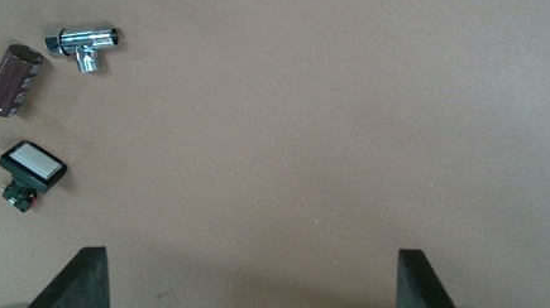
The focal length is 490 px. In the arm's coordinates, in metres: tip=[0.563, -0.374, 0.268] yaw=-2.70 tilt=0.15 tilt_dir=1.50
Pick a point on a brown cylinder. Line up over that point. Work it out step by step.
Brown cylinder: at (12, 78)
Going straight down, the gripper lands at: (293, 94)
Offset right in the image ≈ -0.246 m
Offset up in the image ≈ 0.020 m
Image right, in the arm's axes = (cos(yaw), sin(yaw)) = (cos(-2.70), sin(-2.70)) = (-0.904, -0.427)
Image up, in the arm's axes = (-sin(yaw), cos(yaw)) = (0.427, -0.904)
Move = offset right × image right + offset up × image up = -0.246 × (-0.904, -0.427) + 0.020 × (0.427, -0.904) = (0.231, 0.087) m
New position = tip + move = (0.563, -0.374) + (0.231, 0.087) = (0.794, -0.287) m
Length of the move = √(0.231² + 0.087²) = 0.247 m
Already lined up (within 0.02 m)? 0.247 ≥ 0.02, so no
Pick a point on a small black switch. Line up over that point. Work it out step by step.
Small black switch: at (30, 169)
Going straight down, the gripper lands at: (293, 94)
Offset right in the image ≈ -0.237 m
Offset up in the image ≈ -0.062 m
Image right, in the arm's axes = (cos(yaw), sin(yaw)) = (cos(-2.70), sin(-2.70)) = (-0.904, -0.427)
Image up, in the arm's axes = (-sin(yaw), cos(yaw)) = (0.427, -0.904)
Move = offset right × image right + offset up × image up = -0.237 × (-0.904, -0.427) + (-0.062) × (0.427, -0.904) = (0.188, 0.157) m
New position = tip + move = (0.563, -0.374) + (0.188, 0.157) = (0.751, -0.217) m
Length of the move = √(0.188² + 0.157²) = 0.245 m
Already lined up (within 0.02 m)? 0.245 ≥ 0.02, so no
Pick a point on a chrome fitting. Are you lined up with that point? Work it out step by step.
Chrome fitting: at (87, 44)
Going straight down, the gripper lands at: (293, 94)
Offset right in the image ≈ -0.174 m
Offset up in the image ≈ 0.049 m
Image right, in the arm's axes = (cos(yaw), sin(yaw)) = (cos(-2.70), sin(-2.70)) = (-0.904, -0.427)
Image up, in the arm's axes = (-sin(yaw), cos(yaw)) = (0.427, -0.904)
Move = offset right × image right + offset up × image up = -0.174 × (-0.904, -0.427) + 0.049 × (0.427, -0.904) = (0.178, 0.030) m
New position = tip + move = (0.563, -0.374) + (0.178, 0.030) = (0.741, -0.344) m
Length of the move = √(0.178² + 0.030²) = 0.181 m
Lined up (within 0.02 m)? 0.181 ≥ 0.02, so no
